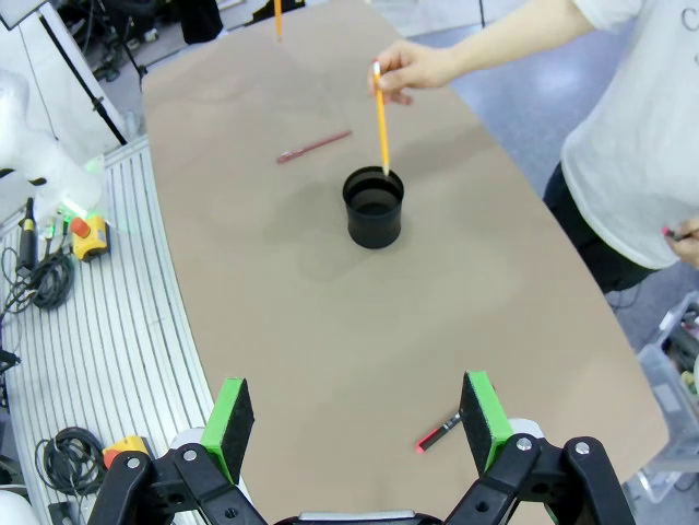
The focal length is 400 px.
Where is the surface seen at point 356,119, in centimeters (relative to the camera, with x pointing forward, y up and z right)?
(69.9, 28.3, 1.4)

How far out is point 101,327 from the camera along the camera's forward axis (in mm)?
723

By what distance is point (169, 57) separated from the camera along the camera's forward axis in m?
2.321

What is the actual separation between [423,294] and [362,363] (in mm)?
132

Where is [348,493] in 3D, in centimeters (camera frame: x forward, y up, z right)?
(46.9, -29.1, 0.0)

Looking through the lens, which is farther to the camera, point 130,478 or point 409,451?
point 409,451

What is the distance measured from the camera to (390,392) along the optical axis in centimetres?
51.7

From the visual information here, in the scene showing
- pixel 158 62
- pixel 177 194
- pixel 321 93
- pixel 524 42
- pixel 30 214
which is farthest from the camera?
pixel 158 62

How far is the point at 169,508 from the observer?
0.093 metres

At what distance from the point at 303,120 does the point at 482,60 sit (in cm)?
35.6

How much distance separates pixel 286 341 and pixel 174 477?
0.465 m

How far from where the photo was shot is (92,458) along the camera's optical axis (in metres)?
0.595

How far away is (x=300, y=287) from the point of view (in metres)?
0.583

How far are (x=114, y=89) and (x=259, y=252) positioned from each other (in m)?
2.581

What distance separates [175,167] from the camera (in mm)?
691

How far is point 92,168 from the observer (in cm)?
87.6

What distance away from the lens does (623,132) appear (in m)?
0.519

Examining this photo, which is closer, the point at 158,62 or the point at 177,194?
the point at 177,194

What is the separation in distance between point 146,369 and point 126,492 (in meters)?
0.707

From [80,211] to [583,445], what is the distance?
101.1 cm

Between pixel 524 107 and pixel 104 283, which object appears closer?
pixel 104 283

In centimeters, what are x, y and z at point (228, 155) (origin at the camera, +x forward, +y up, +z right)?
(68.9, 21.6, -22.2)

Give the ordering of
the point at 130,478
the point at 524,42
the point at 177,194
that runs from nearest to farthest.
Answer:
the point at 130,478 < the point at 524,42 < the point at 177,194
